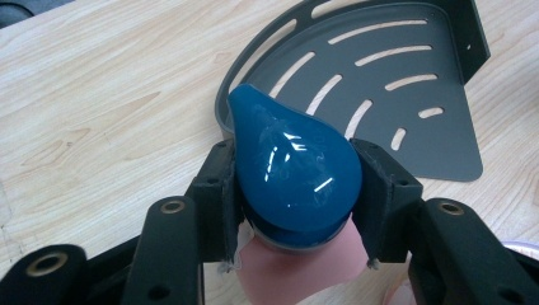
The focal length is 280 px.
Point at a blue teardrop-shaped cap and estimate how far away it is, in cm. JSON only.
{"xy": [298, 167], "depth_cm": 8.2}
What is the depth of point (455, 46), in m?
0.286
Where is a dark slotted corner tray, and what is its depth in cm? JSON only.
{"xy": [421, 36], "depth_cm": 29.9}
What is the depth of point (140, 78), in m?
0.284
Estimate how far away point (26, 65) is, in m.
0.296
